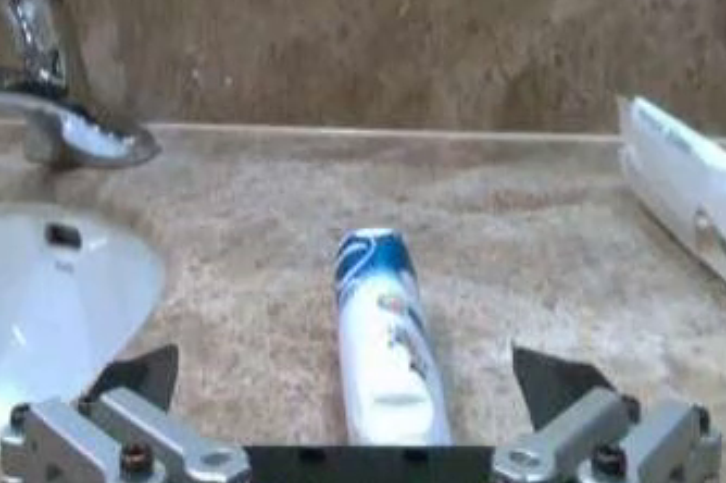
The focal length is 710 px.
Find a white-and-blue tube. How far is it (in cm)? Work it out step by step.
Location: (390, 329)
Edges: (338, 345), (428, 333)
Apparent span = √((428 − 338)² + (345 − 333)²) = 91 px
Actual span ≈ 3.4 cm
Distance = focal length × actual span ÷ apparent span = 710 × 3.4 ÷ 91 = 26.5 cm
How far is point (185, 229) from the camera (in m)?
0.47
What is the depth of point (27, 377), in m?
0.39
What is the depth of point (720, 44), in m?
0.42
